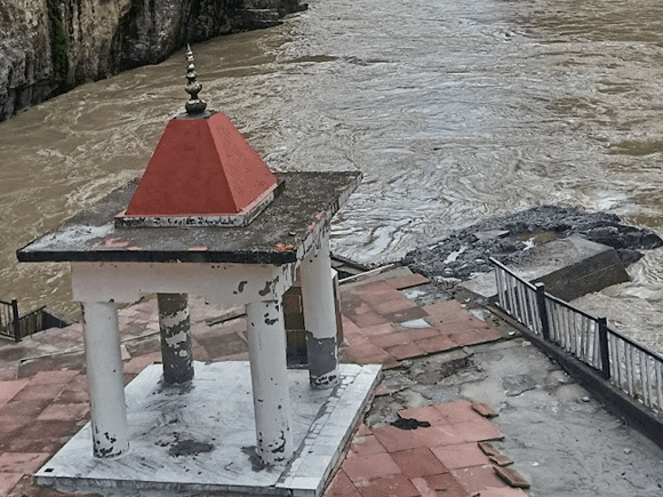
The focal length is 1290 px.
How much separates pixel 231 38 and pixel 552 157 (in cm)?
2128

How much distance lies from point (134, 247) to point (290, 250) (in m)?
1.03

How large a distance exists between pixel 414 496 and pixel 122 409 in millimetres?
2129

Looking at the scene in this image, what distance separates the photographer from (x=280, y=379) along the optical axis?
8794mm

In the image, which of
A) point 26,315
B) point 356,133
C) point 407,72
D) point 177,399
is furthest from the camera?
point 407,72

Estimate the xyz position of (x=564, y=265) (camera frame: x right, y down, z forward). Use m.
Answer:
(2.89, 0.21, 15.98)

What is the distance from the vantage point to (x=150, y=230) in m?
8.75

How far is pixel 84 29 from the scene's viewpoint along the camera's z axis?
35964 mm

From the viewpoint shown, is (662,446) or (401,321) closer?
(662,446)

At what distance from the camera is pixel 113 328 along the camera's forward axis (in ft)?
28.8

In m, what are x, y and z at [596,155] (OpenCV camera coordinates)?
(5.38, -1.88, 26.12)

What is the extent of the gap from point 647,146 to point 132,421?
18800mm

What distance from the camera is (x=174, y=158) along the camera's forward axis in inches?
347

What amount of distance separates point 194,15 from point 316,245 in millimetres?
36055

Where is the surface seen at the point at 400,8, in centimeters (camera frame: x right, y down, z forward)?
(263, -913, 4900)

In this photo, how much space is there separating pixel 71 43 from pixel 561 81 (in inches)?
526

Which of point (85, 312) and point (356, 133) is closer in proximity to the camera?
point (85, 312)

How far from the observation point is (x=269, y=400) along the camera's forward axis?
28.7 feet

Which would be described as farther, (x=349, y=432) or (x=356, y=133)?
(x=356, y=133)

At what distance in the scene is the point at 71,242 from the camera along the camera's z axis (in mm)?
8585

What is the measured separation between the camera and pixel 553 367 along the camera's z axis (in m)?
11.2

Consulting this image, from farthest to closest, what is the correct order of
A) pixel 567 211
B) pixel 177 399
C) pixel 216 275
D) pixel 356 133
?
pixel 356 133 → pixel 567 211 → pixel 177 399 → pixel 216 275

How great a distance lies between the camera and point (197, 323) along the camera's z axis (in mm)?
12963
